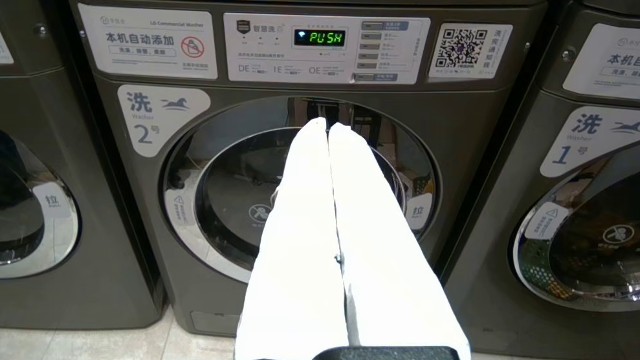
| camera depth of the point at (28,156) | 0.746 meters |
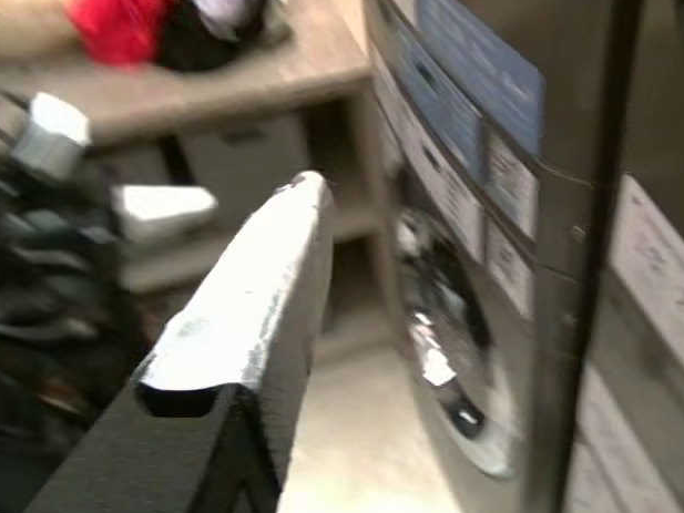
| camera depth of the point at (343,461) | 1.785 meters |
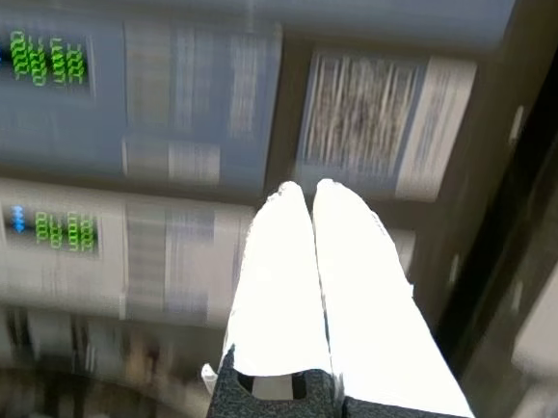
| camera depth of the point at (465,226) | 0.472 meters |
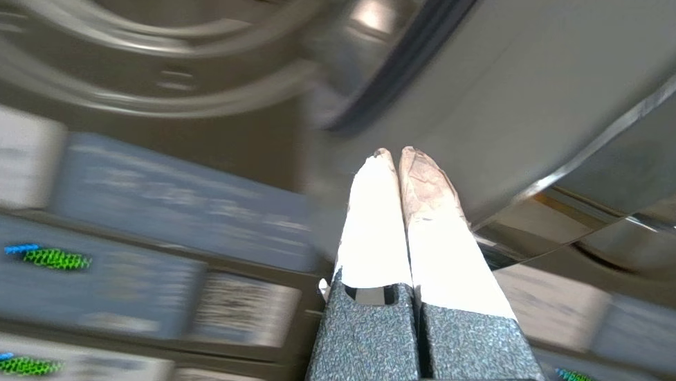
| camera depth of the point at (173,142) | 0.494 meters |
